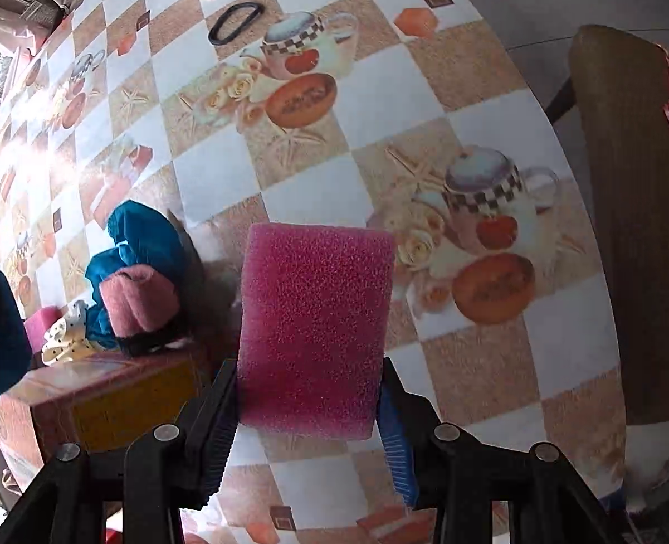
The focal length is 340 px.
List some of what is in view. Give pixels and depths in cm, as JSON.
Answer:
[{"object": "tabletop", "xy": [360, 93], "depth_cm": 20.6}, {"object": "box", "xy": [109, 394], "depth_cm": 14.6}, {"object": "pink sponge", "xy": [315, 327], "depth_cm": 10.2}]

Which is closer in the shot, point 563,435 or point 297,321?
point 297,321

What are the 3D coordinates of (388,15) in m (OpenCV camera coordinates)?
(0.043, -0.185, 0.197)

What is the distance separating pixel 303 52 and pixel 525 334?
0.793 ft

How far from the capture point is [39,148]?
1.013 ft

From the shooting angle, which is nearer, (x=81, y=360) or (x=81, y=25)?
(x=81, y=360)

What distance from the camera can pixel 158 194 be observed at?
250 millimetres

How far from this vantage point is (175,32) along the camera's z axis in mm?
245

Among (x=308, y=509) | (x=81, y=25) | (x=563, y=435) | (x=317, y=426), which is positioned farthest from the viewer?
(x=81, y=25)

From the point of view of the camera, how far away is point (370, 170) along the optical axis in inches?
8.14

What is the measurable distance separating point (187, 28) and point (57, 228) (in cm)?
25.8

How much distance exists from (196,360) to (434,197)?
0.194 m

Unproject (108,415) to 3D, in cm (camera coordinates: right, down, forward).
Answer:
(-11.9, 7.7, 14.3)

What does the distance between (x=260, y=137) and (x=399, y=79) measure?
0.341 feet

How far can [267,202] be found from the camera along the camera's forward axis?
22.5cm

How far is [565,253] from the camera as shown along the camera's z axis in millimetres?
175

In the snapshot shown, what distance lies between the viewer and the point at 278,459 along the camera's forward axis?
227 millimetres

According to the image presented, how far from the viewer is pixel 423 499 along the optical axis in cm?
6.2
